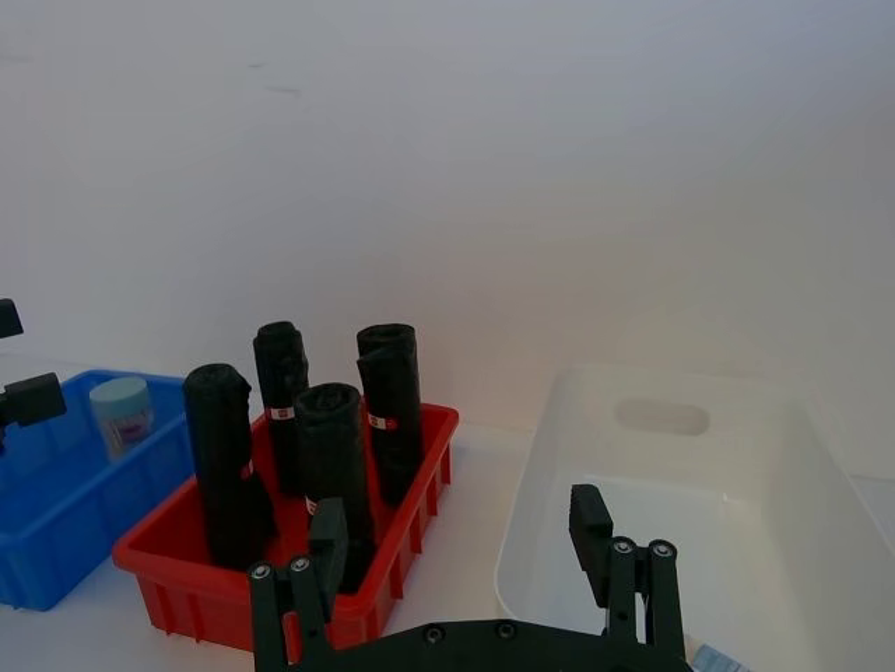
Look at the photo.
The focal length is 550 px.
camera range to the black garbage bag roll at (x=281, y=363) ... 45 cm
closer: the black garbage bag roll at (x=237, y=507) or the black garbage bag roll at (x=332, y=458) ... the black garbage bag roll at (x=332, y=458)
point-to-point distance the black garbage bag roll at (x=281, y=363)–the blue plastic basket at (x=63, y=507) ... 18 cm
